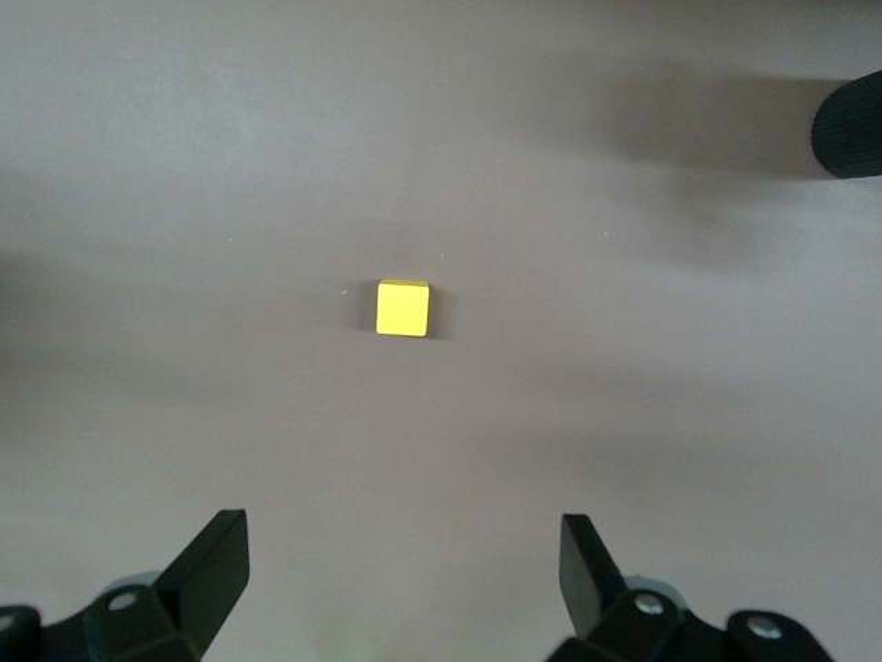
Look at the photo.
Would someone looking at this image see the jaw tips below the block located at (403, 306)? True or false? True.
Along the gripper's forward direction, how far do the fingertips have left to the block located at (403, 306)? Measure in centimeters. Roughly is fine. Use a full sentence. Along where the gripper points, the separation between its tips and the block located at (403, 306) is 37 centimeters.
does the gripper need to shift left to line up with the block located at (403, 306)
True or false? True
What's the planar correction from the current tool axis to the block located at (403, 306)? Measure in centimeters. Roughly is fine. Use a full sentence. To line the gripper up with the block located at (403, 306) in its own frame, it should move 3 centimeters left and 4 centimeters up.
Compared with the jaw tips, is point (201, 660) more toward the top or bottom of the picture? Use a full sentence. Point (201, 660) is nearer the bottom of the picture than the jaw tips.
